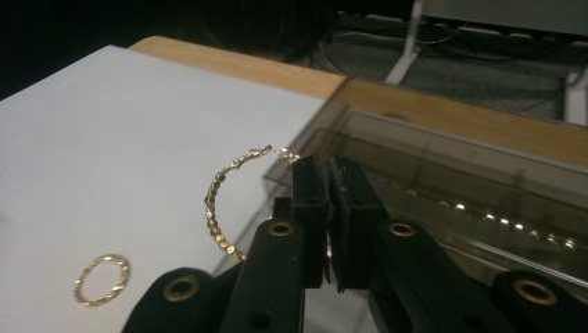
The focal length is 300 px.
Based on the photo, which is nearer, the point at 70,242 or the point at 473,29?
the point at 70,242

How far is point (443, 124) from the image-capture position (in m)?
0.38

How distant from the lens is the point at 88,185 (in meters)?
0.33

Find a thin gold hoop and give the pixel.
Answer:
[221, 201]

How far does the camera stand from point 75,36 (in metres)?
1.07

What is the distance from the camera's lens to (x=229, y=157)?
34.8cm

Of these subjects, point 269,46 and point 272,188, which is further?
point 269,46

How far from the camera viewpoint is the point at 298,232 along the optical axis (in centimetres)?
7.1

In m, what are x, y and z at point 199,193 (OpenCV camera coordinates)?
(-0.099, 0.029, 0.315)

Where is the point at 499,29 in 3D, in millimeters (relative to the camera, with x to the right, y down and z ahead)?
(1172, -774, 1697)

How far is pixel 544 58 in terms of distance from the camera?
1.55 metres

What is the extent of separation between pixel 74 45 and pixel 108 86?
2.726 ft

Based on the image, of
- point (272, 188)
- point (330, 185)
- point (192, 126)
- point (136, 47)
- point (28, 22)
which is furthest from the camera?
point (28, 22)

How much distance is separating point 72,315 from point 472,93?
63.25 inches

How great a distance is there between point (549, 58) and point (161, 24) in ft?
6.42

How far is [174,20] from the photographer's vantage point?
4.830 feet

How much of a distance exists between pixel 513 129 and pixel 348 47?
5.046 feet

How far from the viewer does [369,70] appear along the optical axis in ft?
5.19
